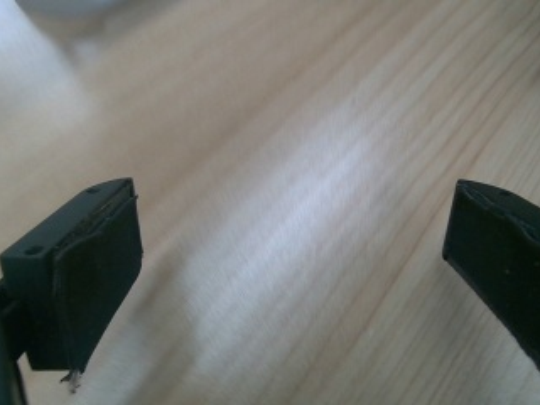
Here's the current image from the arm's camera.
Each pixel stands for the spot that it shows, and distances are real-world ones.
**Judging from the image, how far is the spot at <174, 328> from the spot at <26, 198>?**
7.1 cm.

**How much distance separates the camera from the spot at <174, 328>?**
10.6 cm.

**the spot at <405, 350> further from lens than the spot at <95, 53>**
No.

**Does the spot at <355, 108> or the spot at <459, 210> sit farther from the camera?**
The spot at <355, 108>.

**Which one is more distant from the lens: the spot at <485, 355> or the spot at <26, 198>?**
The spot at <26, 198>.

